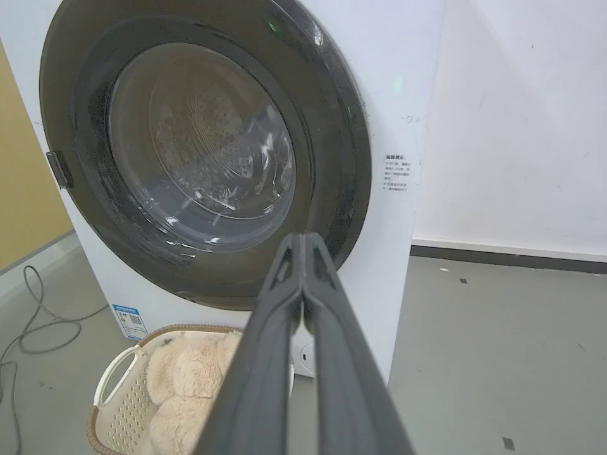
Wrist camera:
Prompt: Which object lies further away from the lens, the point at <55, 387> or the point at <533, 440>?
Response: The point at <55, 387>

Prompt: depth check: the point at <90, 256> vs the point at <435, 335>, which is farther
Response: The point at <435, 335>

Prompt: The point at <50, 378> nearer to the lens than the point at <177, 19>? Yes or no?
Response: No

Prompt: From where this photo was taken, how far away is the point at <590, 180>? No need to be exact.
Response: 769 millimetres

Prompt: what is distance between the point at <590, 180> and the point at <90, 256>
No need to be exact.
Response: 1178 millimetres

